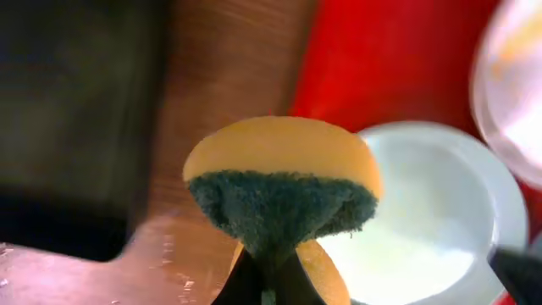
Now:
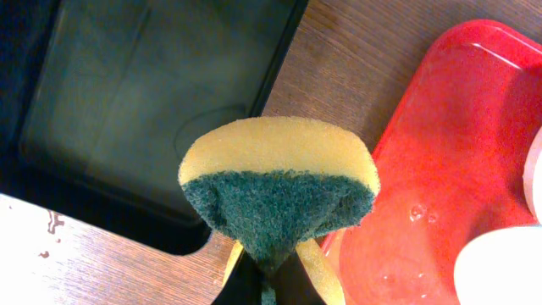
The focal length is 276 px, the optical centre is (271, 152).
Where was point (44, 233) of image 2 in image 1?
out of view
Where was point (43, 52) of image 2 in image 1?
out of view
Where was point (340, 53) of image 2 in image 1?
[239, 23]
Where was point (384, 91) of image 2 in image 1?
[296, 52]
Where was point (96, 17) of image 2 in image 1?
out of view
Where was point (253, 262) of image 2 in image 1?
on the gripper
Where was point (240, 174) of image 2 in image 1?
moved
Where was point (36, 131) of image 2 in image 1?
out of view
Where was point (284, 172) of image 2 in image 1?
moved
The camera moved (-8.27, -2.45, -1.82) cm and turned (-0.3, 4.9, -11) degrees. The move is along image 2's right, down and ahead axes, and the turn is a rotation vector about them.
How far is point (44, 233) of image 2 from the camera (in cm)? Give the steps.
Same point in image 1: out of view, so can't triangulate
Depth by eye ≈ 24.8 cm
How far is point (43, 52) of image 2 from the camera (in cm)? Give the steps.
Same point in image 1: out of view, so can't triangulate
Depth by eye ≈ 21.7 cm
